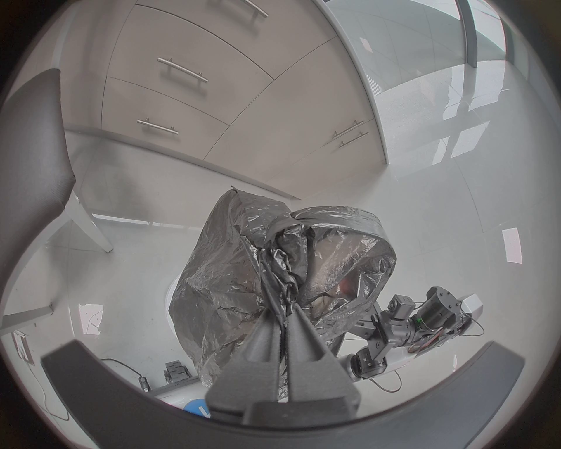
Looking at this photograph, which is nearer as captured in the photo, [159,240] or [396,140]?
[159,240]

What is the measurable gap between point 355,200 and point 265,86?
809mm

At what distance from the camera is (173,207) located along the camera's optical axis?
0.564m

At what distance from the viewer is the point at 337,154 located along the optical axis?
2.307ft

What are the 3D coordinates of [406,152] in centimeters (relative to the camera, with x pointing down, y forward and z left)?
(-44.1, 69.6, -77.1)

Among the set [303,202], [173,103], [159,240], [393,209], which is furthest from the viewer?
[303,202]

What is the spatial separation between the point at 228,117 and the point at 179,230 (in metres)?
0.477

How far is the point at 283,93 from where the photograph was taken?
1.251ft

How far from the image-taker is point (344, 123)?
513 mm

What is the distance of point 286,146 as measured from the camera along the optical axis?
2.047ft

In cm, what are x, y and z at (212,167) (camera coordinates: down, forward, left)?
(-31.3, 75.3, 36.9)

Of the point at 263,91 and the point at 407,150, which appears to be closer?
the point at 263,91

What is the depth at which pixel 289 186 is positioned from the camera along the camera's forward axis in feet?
3.199

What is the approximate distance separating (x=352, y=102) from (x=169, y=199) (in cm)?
81.4

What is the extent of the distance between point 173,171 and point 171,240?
326mm

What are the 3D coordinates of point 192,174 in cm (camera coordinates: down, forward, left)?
(-25.1, 66.9, 43.7)

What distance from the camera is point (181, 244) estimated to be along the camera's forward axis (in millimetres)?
549

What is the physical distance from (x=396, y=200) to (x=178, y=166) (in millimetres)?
1180

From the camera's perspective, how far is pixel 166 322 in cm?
40.5

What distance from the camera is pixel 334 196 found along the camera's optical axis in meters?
1.012

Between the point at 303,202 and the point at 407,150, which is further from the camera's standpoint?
the point at 303,202

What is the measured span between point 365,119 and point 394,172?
44.7cm

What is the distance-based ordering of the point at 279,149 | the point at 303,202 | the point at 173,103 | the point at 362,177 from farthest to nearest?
the point at 303,202
the point at 362,177
the point at 279,149
the point at 173,103
